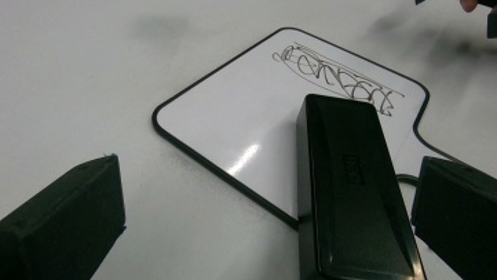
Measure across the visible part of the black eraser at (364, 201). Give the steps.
Physical size ≈ 5.2 cm
Endpoints: (299, 203), (402, 200)
Apparent size = sqrt((402 - 299)^2 + (203 - 200)^2) = 103 px
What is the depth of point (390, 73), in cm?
28.8
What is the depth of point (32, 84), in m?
0.228
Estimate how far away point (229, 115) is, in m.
0.223
